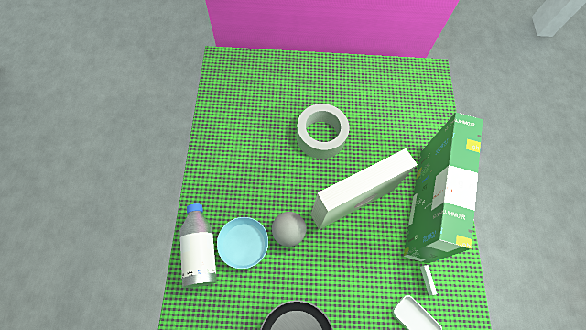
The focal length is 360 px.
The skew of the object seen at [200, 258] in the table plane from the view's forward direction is 15°.
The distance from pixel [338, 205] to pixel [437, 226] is 16 cm.
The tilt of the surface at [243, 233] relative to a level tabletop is 0°.
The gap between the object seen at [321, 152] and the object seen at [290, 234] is 14 cm.
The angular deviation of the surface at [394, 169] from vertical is 89°.
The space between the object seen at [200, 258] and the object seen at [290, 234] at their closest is 11 cm.
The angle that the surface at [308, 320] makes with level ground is 1°.
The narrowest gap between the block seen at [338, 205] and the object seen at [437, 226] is 4 cm.
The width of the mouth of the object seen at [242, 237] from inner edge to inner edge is 10 cm.
